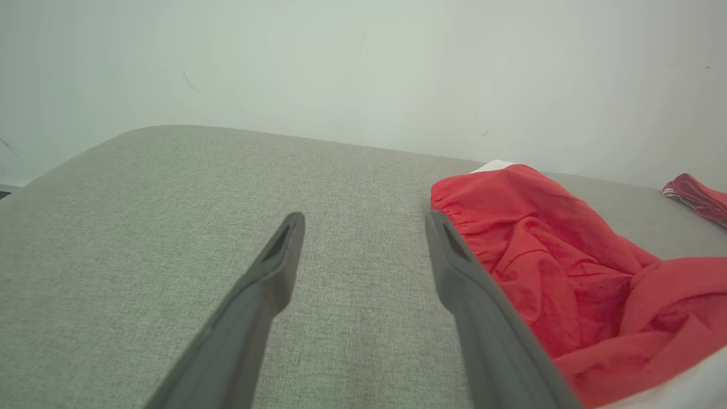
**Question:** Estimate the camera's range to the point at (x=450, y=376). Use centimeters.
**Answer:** about 17.7 centimeters

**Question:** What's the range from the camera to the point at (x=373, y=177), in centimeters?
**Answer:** about 35.1 centimeters

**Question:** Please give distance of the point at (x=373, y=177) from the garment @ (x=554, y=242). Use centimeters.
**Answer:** about 19.1 centimeters

